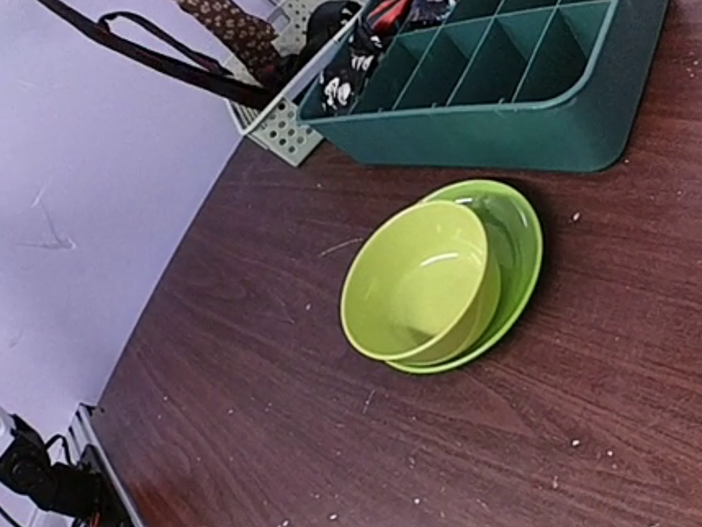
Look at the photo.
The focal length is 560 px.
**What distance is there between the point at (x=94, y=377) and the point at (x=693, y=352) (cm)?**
80.8 centimeters

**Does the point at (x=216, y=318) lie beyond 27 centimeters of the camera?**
yes

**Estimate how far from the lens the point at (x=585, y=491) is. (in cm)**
25.8 centimeters

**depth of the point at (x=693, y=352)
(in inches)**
9.9 inches

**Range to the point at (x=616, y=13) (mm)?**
297 millimeters

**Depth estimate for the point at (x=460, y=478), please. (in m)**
0.314 meters

